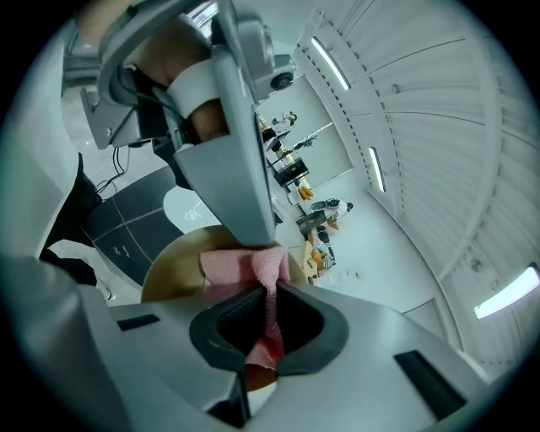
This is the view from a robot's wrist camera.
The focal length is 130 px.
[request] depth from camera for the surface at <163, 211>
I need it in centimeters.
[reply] Around 30.0 cm
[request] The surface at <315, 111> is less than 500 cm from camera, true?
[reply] Yes
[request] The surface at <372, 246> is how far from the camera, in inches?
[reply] Around 112.4 in
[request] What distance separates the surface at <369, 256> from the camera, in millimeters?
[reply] Around 2739 mm
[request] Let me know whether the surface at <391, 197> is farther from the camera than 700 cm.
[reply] No
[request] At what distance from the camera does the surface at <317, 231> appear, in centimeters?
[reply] Around 406.5 cm
